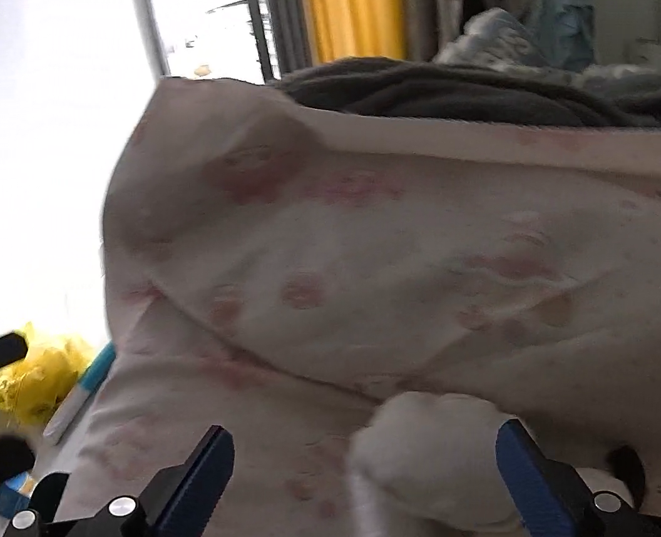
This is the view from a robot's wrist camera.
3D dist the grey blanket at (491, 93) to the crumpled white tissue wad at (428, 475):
24.9 centimetres
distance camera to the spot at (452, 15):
130.7 centimetres
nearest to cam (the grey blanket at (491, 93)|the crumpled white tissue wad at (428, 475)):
the crumpled white tissue wad
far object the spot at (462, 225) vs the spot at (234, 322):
the spot at (234, 322)
